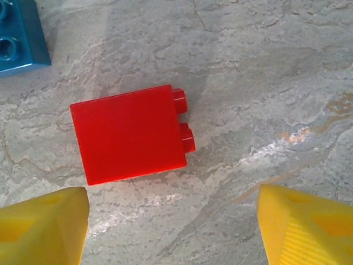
Lining my fingers up with the red lego at 127,134 takes a sideways move of 1.7 cm to the left.
The distance between the lens and the red lego at 127,134 is 10.4 cm.
The up/down move of the end effector in its own frame that lines it up with the red lego at 127,134 is 1.4 cm up.
